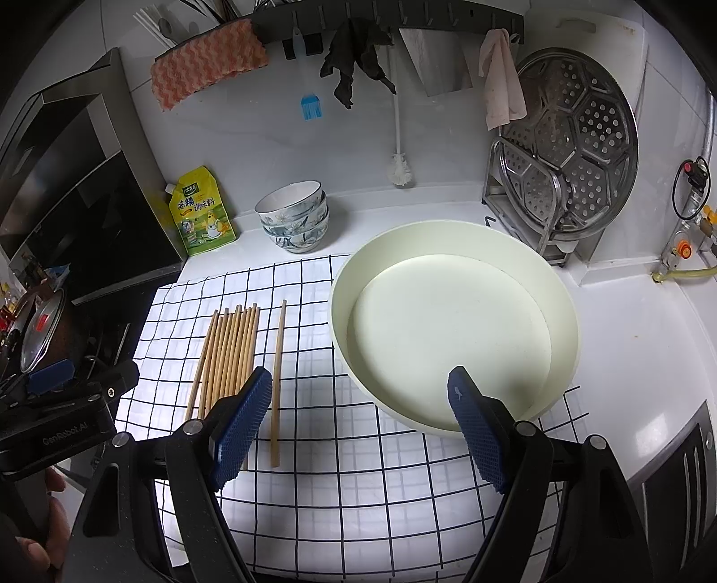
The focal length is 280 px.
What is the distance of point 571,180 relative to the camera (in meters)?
0.27

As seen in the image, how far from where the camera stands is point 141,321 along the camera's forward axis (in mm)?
425

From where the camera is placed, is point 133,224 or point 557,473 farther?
point 133,224

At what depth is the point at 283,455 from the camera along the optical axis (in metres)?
0.27

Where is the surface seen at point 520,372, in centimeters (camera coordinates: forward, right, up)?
(27.2, 18.4, -7.7)

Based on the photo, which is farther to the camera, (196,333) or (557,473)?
(196,333)

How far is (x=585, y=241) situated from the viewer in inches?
13.23

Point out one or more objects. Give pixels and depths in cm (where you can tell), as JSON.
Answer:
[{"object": "cloth", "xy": [359, 507], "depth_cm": 22.5}, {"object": "lone chopstick", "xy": [277, 381]}, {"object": "steel steamer rack", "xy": [569, 153], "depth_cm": 25.6}, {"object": "large cream round pan", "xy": [453, 323], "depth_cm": 32.6}]

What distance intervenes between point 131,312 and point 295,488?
1.653 feet

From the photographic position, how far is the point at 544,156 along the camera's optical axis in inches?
12.20

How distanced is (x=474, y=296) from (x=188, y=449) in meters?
0.35

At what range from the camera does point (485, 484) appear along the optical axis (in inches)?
8.69

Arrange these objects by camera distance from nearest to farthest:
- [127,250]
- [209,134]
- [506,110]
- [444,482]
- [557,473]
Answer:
[557,473]
[444,482]
[506,110]
[209,134]
[127,250]

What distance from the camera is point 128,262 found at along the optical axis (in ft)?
1.54

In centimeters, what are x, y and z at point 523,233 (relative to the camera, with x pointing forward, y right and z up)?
(42.4, 29.5, 13.0)

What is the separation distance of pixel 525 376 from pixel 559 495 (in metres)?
0.15

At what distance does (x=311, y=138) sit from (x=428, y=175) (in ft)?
0.78

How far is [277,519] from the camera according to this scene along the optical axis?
0.22 m
